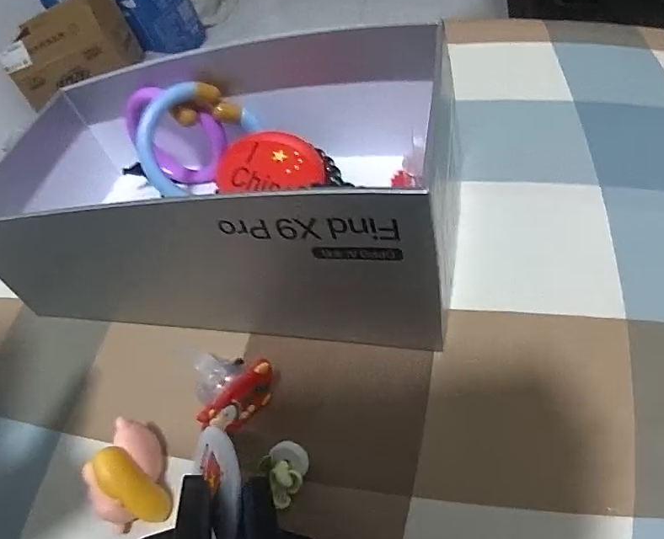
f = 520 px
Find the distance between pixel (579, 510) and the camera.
4.6 in
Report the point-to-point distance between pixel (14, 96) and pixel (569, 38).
48.9 in
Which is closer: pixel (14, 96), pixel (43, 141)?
pixel (43, 141)
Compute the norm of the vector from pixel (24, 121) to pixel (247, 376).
49.7 in
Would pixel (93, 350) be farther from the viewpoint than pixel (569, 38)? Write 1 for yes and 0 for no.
0
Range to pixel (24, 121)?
43.2 in
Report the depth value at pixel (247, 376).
5.8 in
